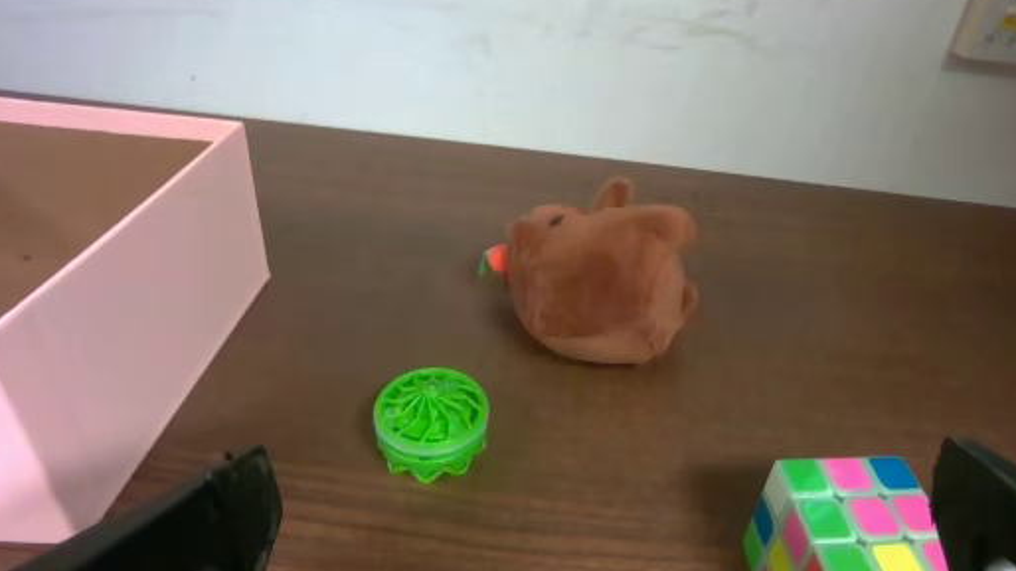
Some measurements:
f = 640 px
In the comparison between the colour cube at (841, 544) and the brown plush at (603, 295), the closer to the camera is the colour cube.
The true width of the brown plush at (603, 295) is 10 cm.
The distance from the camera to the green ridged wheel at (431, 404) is 30 cm.
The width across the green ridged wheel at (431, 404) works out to 5 cm.
